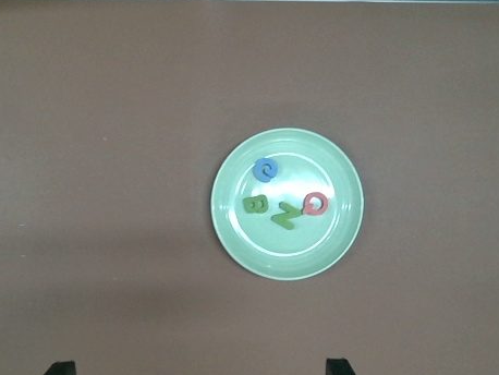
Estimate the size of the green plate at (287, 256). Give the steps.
Real size ≈ 20.0 cm
Opposite edges: (210, 203), (363, 203)
Size in pixels = 363 − 210 = 153 px
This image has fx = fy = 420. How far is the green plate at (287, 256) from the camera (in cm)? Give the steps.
Distance from the camera = focal length × real size ÷ size in pixels = 420 × 20.0 ÷ 153 = 54.9 cm
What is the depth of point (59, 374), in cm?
13.5
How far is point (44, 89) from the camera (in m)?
0.57
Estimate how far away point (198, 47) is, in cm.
57.2
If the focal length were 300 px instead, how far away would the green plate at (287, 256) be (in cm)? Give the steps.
Distance from the camera = focal length × real size ÷ size in pixels = 300 × 20.0 ÷ 153 = 39.2 cm
